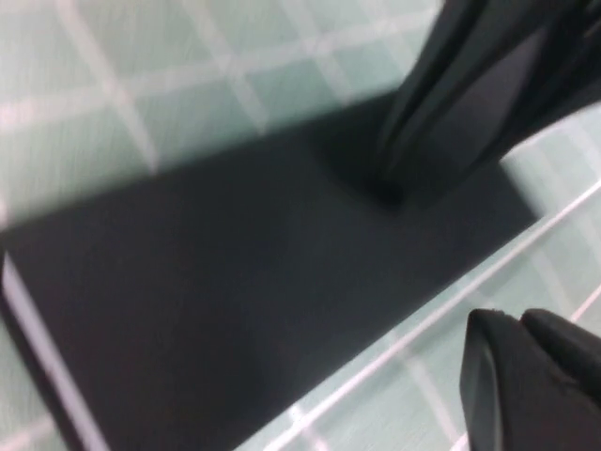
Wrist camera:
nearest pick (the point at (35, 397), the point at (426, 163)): the point at (35, 397)
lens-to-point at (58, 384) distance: 14.1 centimeters
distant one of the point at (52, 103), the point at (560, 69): the point at (52, 103)
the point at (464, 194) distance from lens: 20.7 centimeters
